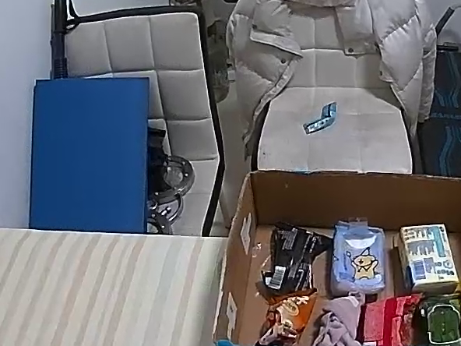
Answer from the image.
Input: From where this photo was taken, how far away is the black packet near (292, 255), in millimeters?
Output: ~681 mm.
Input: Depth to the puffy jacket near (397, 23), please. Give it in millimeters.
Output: ~1438 mm.
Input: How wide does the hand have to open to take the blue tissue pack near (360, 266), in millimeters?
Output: ~76 mm.
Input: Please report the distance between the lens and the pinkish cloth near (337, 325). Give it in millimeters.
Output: ~599 mm.
